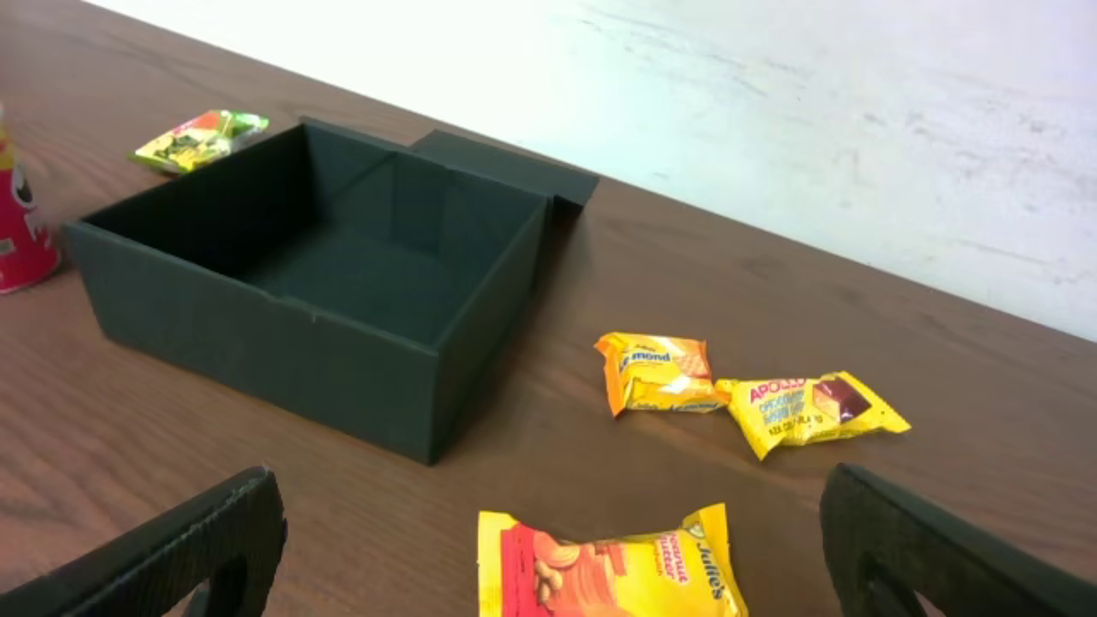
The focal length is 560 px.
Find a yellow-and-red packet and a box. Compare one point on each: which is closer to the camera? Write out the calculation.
Yellow-and-red packet: pixel (657, 575), depth ~ 22.9 cm
Box: pixel (314, 271), depth ~ 39.5 cm
Compare the depths: 22.9 < 39.5
Answer: yellow-and-red packet
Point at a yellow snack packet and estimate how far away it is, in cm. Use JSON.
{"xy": [791, 412], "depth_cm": 33.5}
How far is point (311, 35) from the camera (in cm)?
72.3
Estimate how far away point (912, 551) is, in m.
0.073
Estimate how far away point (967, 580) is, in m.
0.064
